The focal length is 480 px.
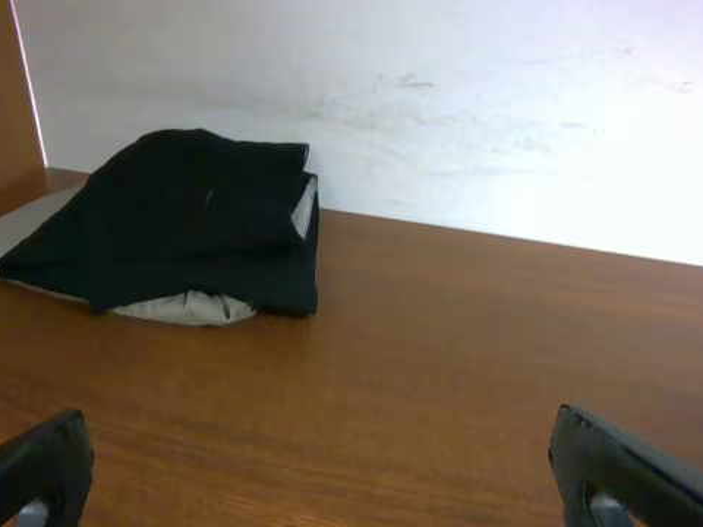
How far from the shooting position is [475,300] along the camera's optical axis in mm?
482

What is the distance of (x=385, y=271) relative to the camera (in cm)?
51.5

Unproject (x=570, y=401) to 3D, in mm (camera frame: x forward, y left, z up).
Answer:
(368, -165, -105)

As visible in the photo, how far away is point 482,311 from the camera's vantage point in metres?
0.465

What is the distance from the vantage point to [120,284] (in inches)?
15.30

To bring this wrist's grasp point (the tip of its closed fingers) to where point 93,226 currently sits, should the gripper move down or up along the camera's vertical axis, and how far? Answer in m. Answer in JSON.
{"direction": "up", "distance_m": 0.070}

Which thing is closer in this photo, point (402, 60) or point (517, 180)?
point (402, 60)

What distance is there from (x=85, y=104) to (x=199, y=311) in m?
0.431

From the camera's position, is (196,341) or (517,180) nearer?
(196,341)

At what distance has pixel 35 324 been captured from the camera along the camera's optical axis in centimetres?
37.8

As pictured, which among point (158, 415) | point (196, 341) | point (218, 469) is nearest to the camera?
point (218, 469)

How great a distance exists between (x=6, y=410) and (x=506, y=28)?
0.567 metres

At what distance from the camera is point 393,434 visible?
0.322m

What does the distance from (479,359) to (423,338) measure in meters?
0.049

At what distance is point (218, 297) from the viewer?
1.293 ft

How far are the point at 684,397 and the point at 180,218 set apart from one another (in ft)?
1.512

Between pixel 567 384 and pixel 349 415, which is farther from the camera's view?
pixel 567 384

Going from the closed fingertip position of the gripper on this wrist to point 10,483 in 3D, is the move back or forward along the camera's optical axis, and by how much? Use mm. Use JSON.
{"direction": "back", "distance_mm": 28}

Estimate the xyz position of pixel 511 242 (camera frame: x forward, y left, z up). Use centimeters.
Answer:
(60.9, -20.1, 2.6)

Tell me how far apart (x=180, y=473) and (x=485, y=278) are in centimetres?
36.2

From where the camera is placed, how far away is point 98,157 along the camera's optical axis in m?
0.666

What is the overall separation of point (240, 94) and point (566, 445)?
58.4cm

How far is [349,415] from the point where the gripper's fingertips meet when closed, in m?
0.248

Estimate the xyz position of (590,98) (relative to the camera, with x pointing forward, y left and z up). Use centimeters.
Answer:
(53.3, -26.2, 18.0)

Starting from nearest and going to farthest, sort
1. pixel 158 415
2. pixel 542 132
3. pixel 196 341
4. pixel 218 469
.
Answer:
1. pixel 218 469
2. pixel 158 415
3. pixel 196 341
4. pixel 542 132

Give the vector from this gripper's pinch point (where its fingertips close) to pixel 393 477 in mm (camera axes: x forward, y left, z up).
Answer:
(197, -32, -98)

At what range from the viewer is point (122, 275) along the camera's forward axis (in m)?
0.392
